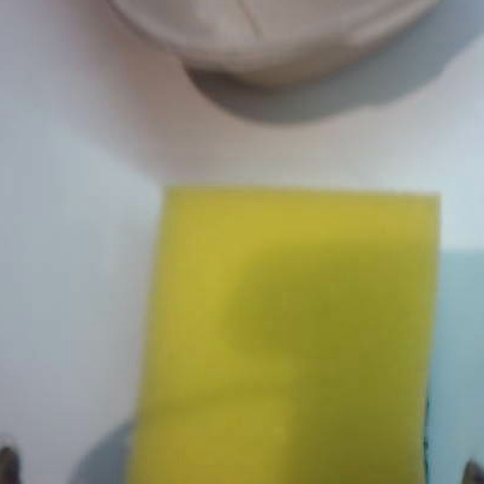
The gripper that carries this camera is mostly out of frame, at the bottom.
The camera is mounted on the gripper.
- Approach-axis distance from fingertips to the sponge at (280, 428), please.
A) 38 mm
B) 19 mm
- B) 19 mm
